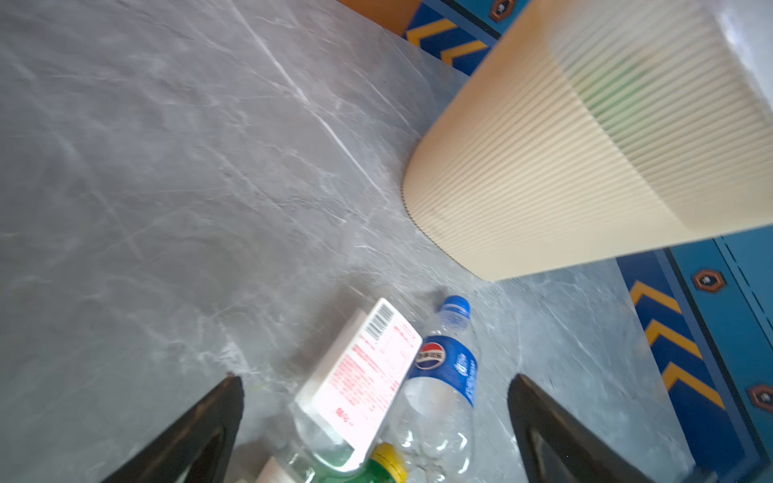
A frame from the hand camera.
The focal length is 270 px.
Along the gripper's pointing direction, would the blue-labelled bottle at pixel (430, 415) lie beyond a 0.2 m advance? nope
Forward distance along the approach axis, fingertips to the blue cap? 0.17 m
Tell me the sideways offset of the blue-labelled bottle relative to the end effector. right: 0.04 m
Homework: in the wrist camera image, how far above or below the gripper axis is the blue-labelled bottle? down: 0.11 m
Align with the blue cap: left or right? right
